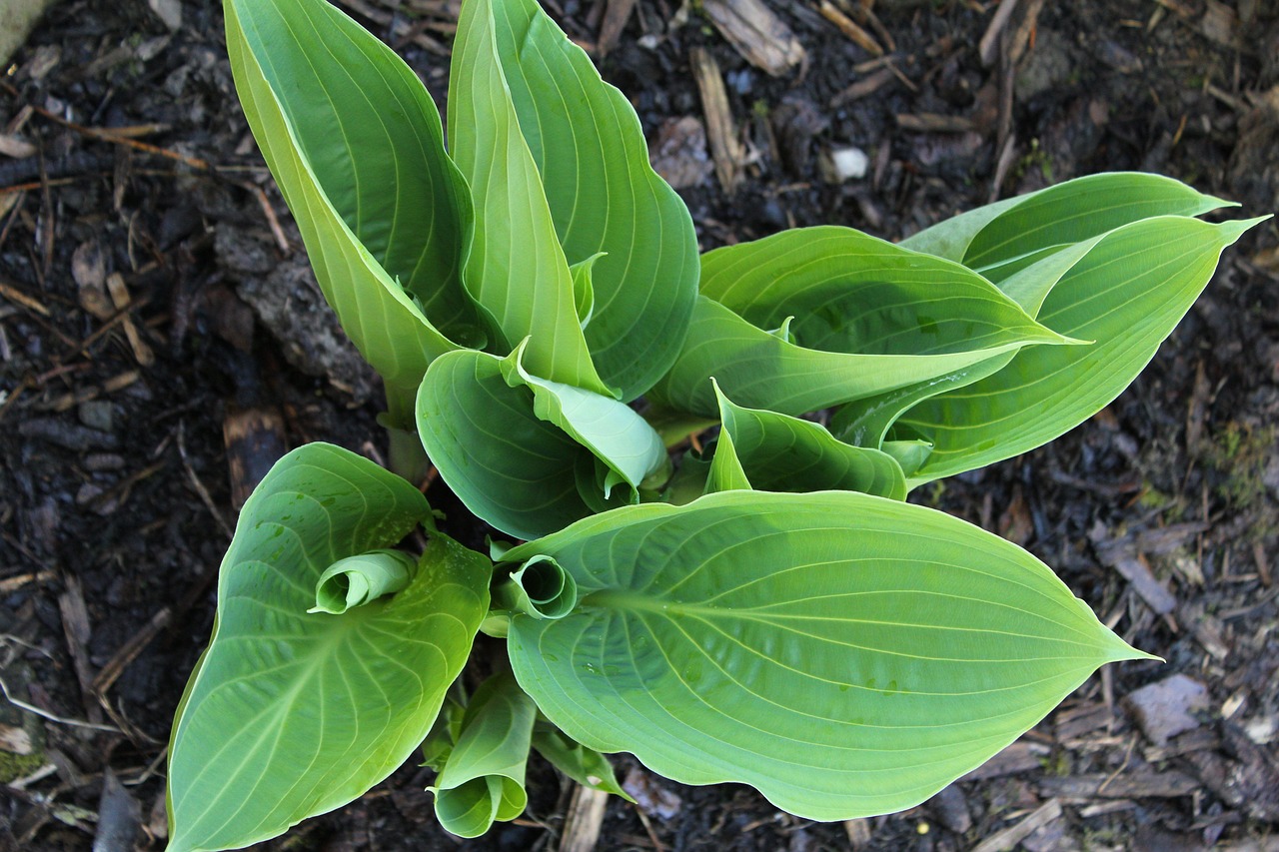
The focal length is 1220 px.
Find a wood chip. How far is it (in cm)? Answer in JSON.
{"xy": [1120, 786], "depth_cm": 48.3}
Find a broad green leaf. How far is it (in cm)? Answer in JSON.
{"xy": [803, 645], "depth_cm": 31.5}
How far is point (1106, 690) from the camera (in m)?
0.49
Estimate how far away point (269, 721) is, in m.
0.31
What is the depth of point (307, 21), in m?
0.30
